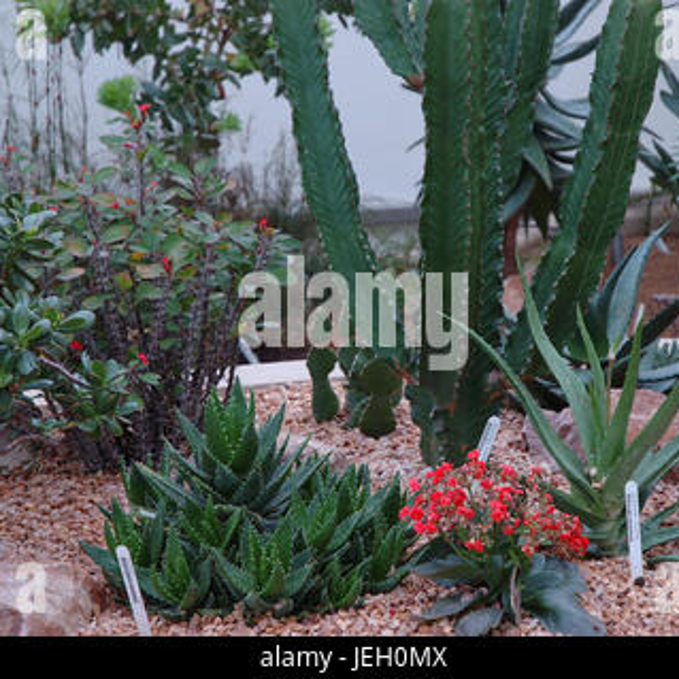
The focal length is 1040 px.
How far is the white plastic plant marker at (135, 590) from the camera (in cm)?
171.9
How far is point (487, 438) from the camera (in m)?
2.139
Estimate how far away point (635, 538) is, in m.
1.886
